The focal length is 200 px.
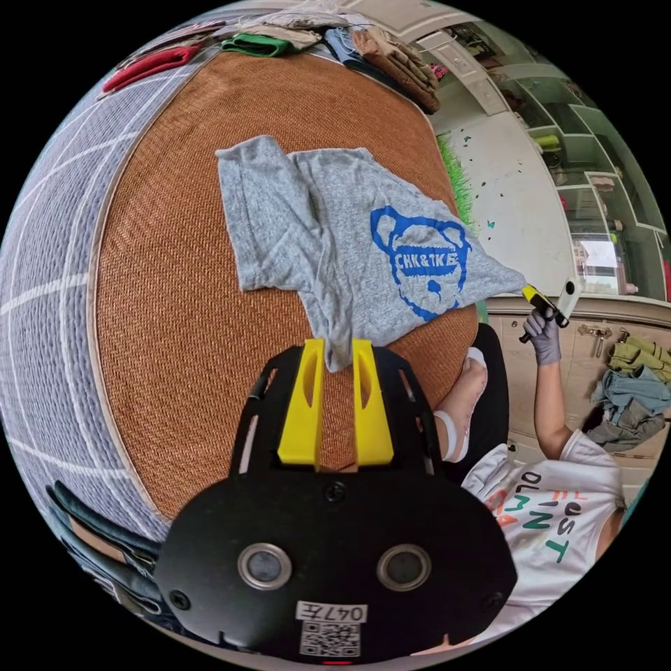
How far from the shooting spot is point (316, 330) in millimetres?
341
